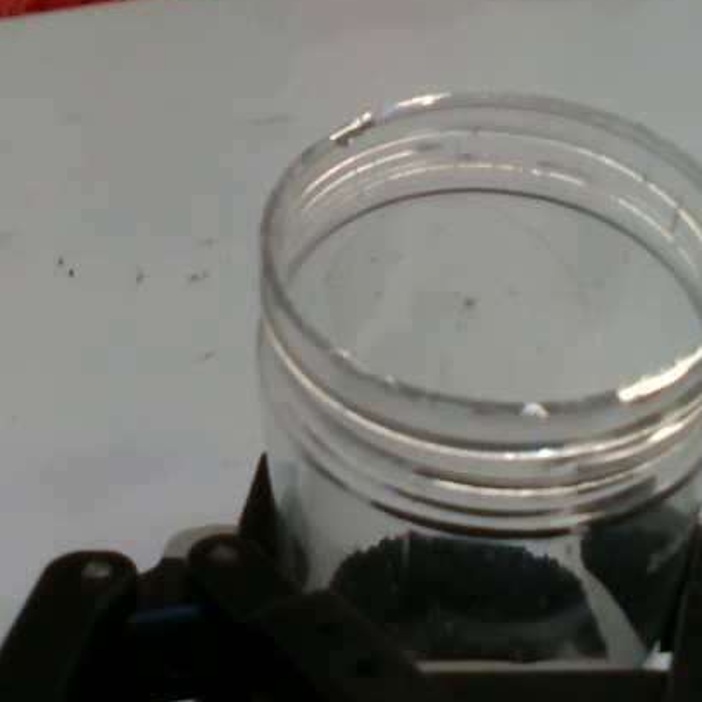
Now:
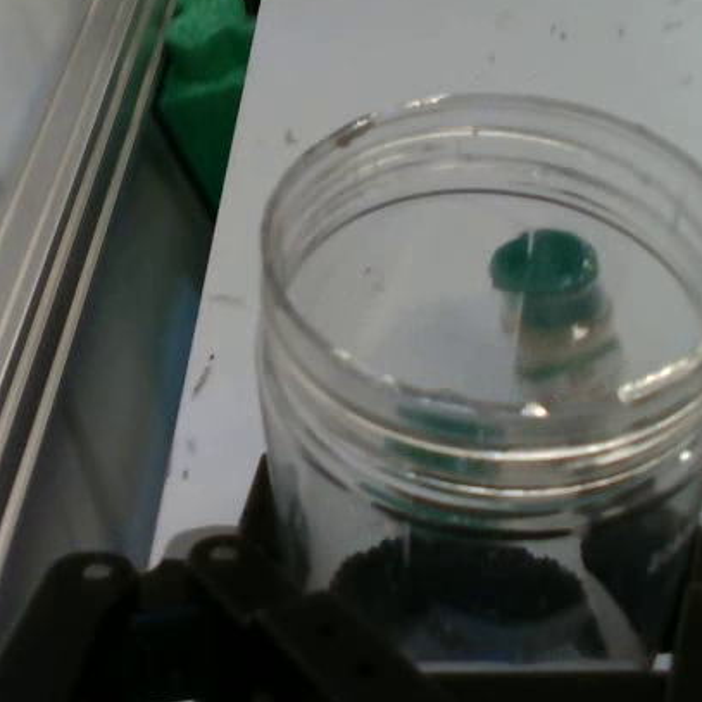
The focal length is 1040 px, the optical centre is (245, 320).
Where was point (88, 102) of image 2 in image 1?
out of view
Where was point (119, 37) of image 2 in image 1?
out of view
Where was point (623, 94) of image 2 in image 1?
[130, 366]
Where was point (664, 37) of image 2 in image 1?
[187, 292]
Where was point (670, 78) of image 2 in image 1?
[186, 351]
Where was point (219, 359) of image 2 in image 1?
out of view
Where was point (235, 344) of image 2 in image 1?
out of view
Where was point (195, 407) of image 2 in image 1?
out of view
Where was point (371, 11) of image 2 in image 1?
out of view
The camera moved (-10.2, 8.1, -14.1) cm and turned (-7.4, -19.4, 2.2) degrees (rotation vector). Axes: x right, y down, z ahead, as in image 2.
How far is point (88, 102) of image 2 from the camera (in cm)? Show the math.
Same point in image 1: out of view, so can't triangulate
Depth ~ 78.0 cm
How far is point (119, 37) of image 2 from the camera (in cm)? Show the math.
Same point in image 1: out of view, so can't triangulate
Depth ~ 83.6 cm
